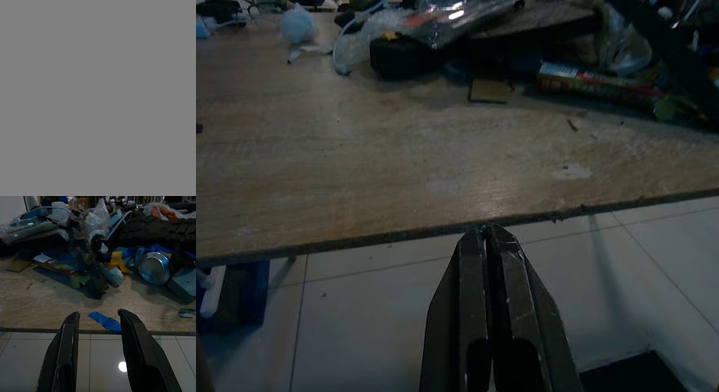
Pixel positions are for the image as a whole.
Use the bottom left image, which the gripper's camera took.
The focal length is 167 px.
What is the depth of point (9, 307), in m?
0.28
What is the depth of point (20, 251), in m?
0.49
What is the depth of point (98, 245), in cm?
33.4
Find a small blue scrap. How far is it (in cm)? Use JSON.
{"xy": [105, 321], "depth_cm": 24.5}
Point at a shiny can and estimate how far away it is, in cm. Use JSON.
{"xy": [155, 267], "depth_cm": 29.9}
